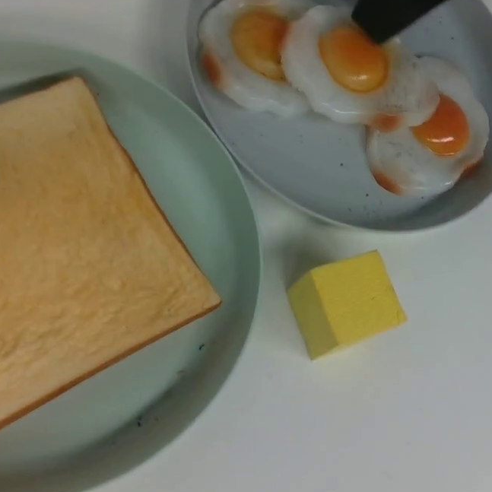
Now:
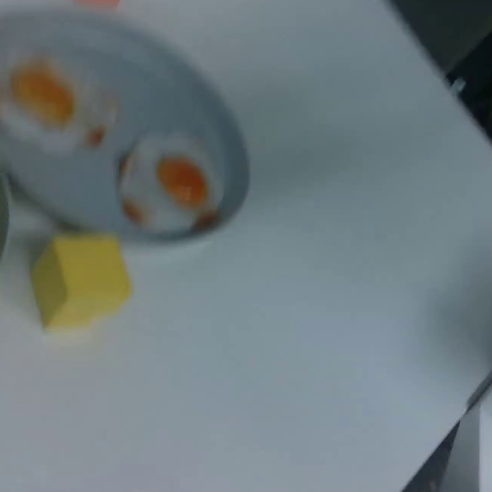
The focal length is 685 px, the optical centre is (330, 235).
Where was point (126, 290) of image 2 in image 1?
[400, 320]
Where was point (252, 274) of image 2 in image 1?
out of view
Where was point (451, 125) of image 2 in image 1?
out of view
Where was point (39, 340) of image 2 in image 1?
[308, 373]
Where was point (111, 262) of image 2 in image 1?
[378, 286]
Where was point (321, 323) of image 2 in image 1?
out of view
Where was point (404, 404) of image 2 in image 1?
out of view
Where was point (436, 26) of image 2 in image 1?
out of view
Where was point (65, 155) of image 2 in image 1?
[303, 122]
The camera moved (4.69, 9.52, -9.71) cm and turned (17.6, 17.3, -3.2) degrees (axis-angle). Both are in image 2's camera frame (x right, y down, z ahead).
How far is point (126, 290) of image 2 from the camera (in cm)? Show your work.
In image 1: (400, 320)
Lens distortion: small
Without the rotation = (400, 320) rotated by (-17.6, -17.3, 3.2) degrees = (174, 553)
Shift in y = 553 − 290 = 263 px
Pixels from centre = 553 − 235 = 318 px
Depth = (focal length × move down − pixels from centre × move ahead) / shift = (685 × 9.52 − 318 × (-9.71)) / 263 = (6521.2 − (-3087.78)) / 263 = 9608.98 / 263 = 36.5 cm
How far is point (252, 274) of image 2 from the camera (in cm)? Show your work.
In image 1: out of view, so can't triangulate
Estimated depth ≈ 48.0 cm
